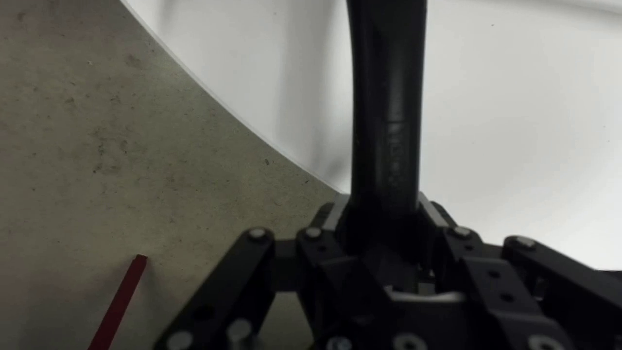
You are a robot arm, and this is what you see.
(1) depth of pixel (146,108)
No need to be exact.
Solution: Estimated at 88 centimetres.
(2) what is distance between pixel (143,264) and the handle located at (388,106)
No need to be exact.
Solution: 104 centimetres
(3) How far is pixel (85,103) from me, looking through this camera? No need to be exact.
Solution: It's roughly 86 centimetres from the lens.
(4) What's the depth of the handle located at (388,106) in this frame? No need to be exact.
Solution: It's 13 centimetres away.
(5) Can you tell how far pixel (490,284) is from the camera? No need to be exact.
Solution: Close to 9 centimetres.
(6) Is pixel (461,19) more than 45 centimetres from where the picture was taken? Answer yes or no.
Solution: no
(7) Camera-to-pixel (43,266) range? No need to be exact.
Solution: Approximately 102 centimetres.
